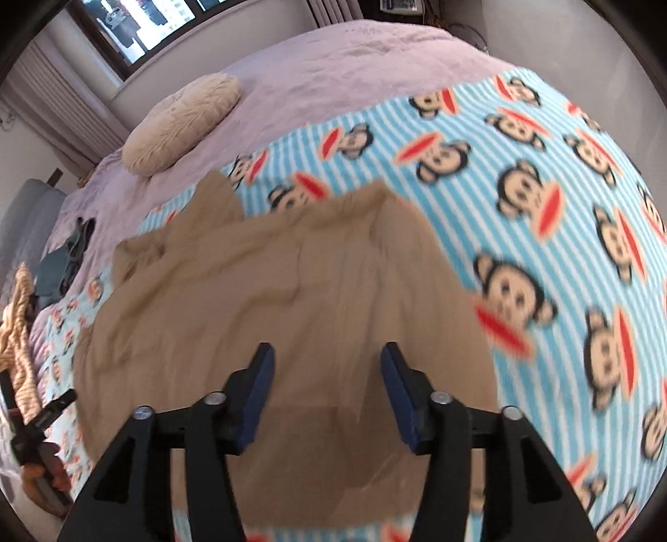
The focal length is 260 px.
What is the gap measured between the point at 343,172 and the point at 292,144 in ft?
0.38

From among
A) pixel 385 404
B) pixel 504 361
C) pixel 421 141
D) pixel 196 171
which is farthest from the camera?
pixel 196 171

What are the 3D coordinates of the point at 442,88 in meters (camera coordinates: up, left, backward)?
(0.297, -0.175, -0.274)

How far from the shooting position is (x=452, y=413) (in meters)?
0.07

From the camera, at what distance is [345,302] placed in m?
0.16

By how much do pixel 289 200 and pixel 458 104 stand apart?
0.27m

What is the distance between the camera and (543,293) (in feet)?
0.49

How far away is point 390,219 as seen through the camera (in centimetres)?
18.7

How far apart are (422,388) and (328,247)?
5.09 inches

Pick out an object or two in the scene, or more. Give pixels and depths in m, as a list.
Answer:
- blanket [521,187]: 0.181 m

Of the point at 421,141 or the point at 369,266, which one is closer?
the point at 369,266

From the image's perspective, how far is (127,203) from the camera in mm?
512

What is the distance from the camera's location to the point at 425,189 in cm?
22.6

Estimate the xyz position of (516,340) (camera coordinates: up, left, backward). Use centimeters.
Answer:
(-4.3, -14.5, -15.3)

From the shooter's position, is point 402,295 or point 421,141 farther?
point 421,141

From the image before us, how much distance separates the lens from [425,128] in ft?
0.84

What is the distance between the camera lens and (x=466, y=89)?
0.825 ft

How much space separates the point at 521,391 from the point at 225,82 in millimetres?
763
